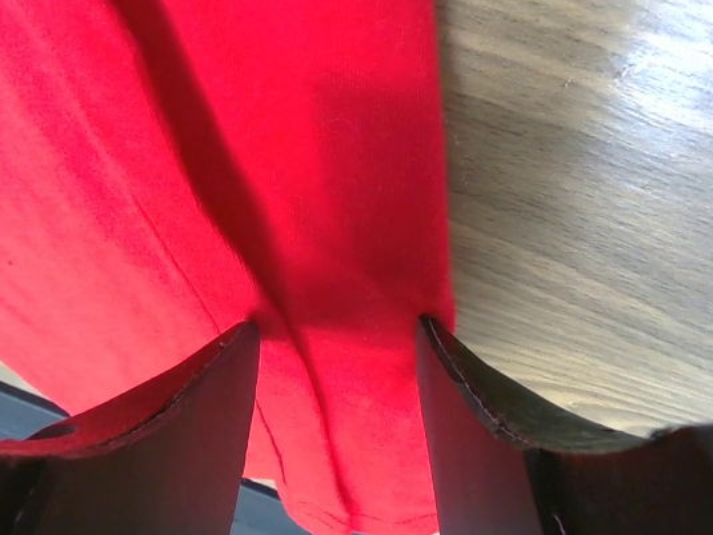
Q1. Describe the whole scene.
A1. A piece of bright red fabric with folds and creases covers much of the left and middle of the view, resting on a wood-grain surface that shows on the right. Two dark gripper fingers reach in from the lower left and lower right. Light reflects off the surface near the upper right.

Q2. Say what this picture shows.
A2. A close-up view of red fabric lying on a wood-grain surface, with two dark gripper fingers at the bottom of the frame.

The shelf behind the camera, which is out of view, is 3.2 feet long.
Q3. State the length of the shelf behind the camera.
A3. The shelf behind the camera is 3.2 feet long.

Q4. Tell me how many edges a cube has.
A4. A cube has 12 edges.

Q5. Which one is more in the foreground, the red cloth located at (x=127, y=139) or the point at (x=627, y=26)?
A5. The point at (x=627, y=26)

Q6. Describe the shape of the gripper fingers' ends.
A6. Tapered, narrowing to blunt tips

